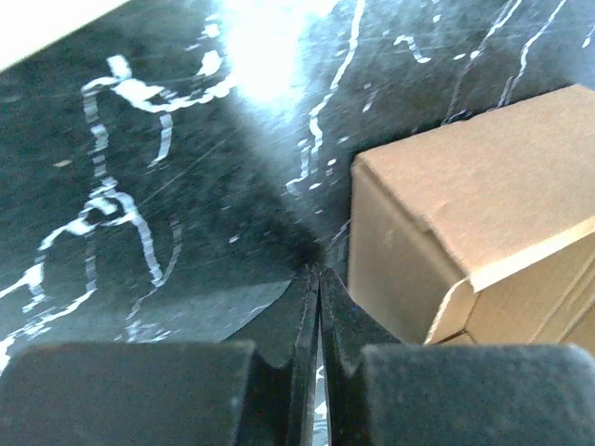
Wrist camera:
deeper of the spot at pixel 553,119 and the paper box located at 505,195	the spot at pixel 553,119
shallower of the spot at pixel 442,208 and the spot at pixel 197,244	the spot at pixel 442,208
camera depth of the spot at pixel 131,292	12.4 centimetres
